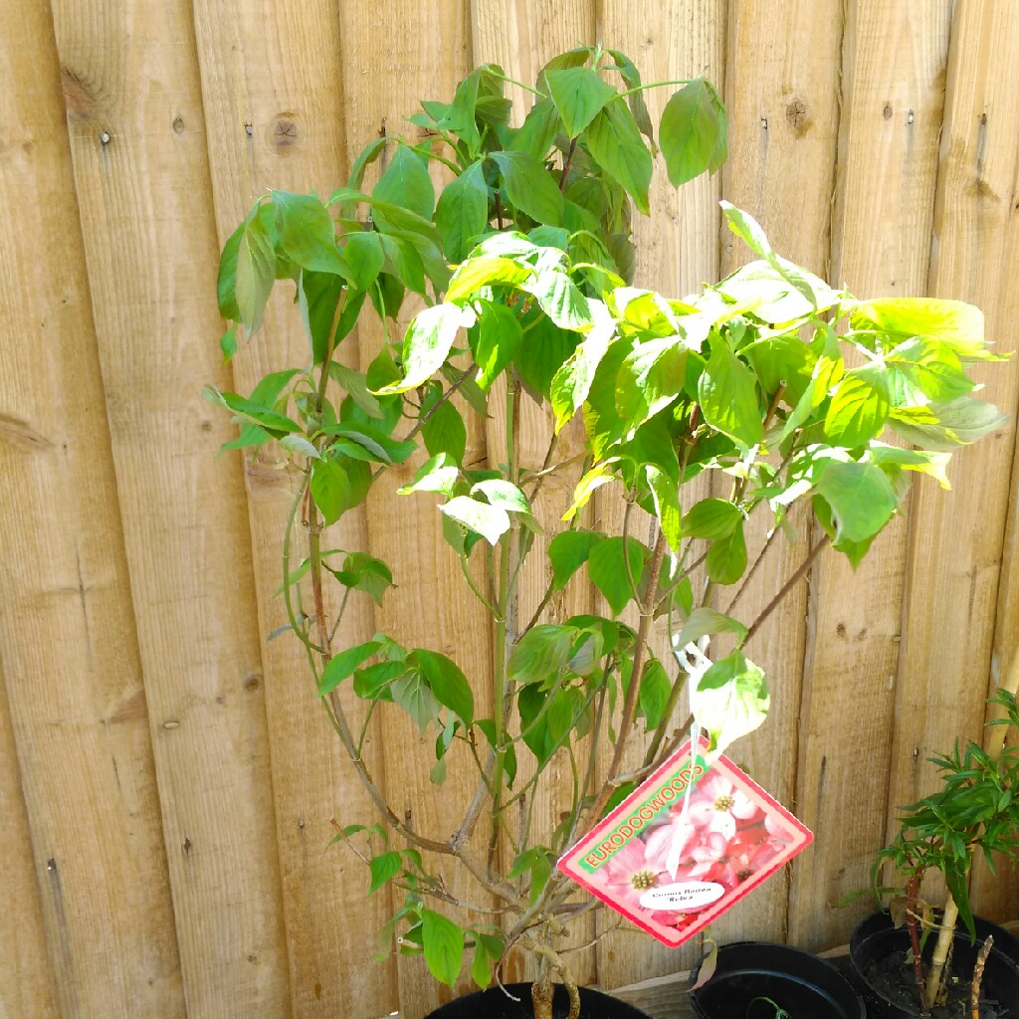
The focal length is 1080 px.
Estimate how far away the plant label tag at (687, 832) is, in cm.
97.1
